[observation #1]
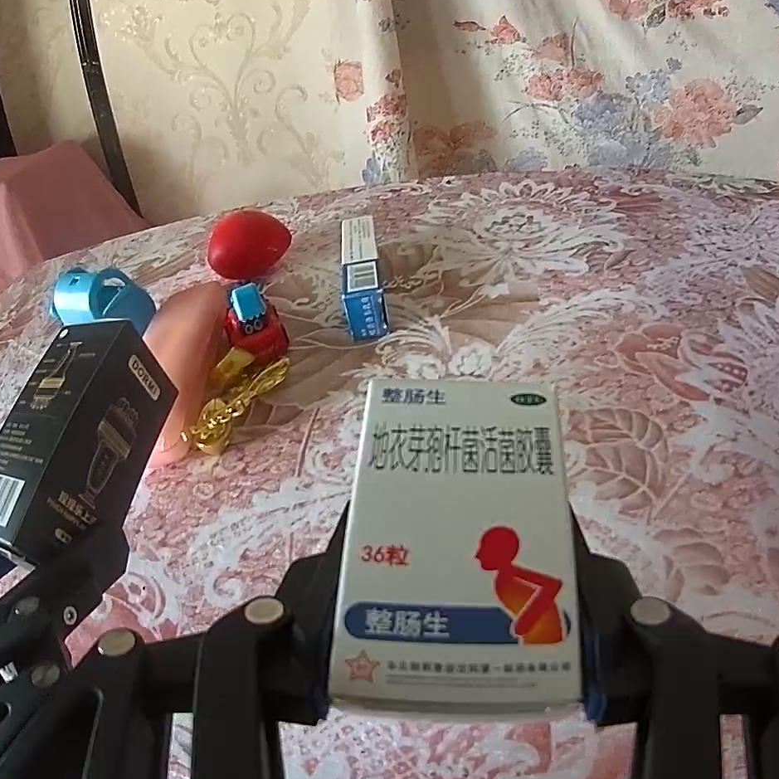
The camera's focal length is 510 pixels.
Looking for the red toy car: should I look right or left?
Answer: left
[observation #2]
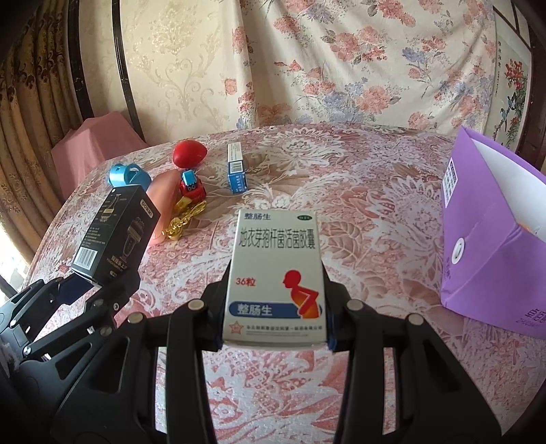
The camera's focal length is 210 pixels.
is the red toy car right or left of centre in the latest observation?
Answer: left
